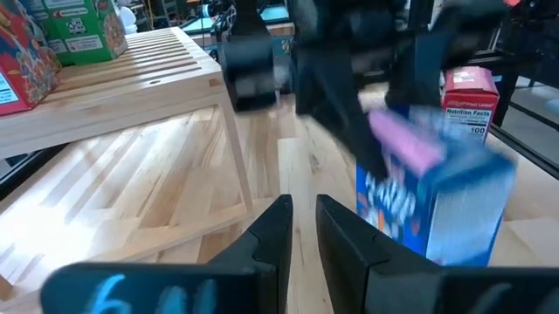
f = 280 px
Prompt: What's the camera's distance to the spot at pixel 504,279 in mm? No need to be exact. Return JSON.
Response: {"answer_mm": 35}

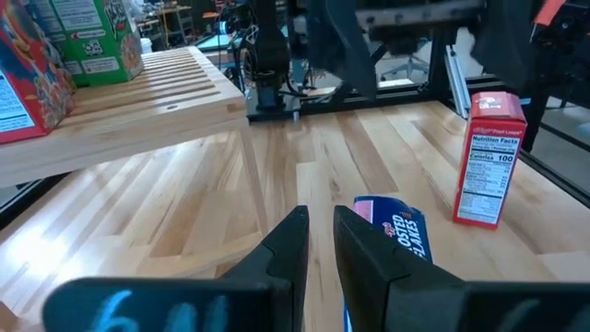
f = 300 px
Prompt: What's the camera's distance to the spot at pixel 296,226 in mm? No need to be exact. Return JSON.
Response: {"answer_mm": 85}

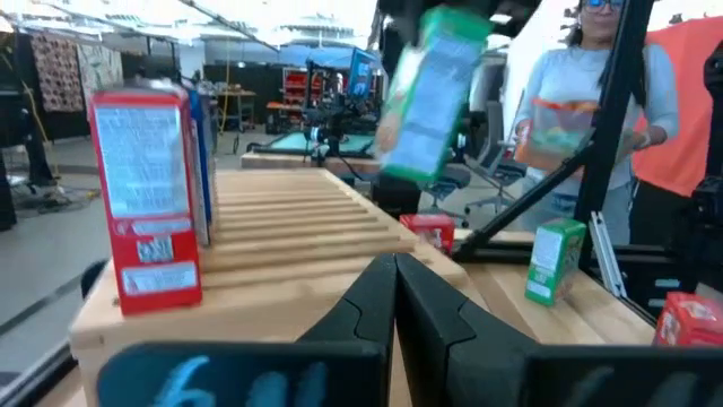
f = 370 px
Prompt: What's the camera's distance to the spot at pixel 284,257 in mm? No need to be exact. Return JSON.
Response: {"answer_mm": 284}

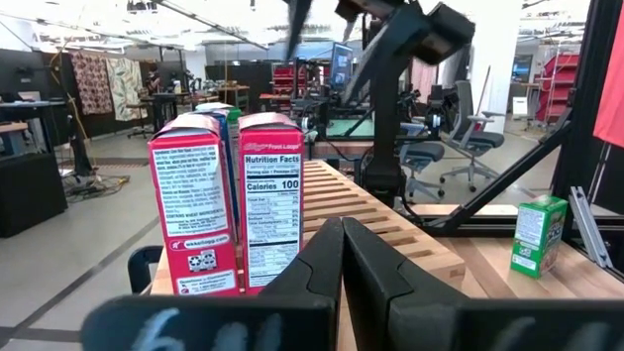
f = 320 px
Prompt: What's the camera's distance to the spot at pixel 326,32 in mm? No need to be exact. Return JSON.
Response: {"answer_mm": 4912}

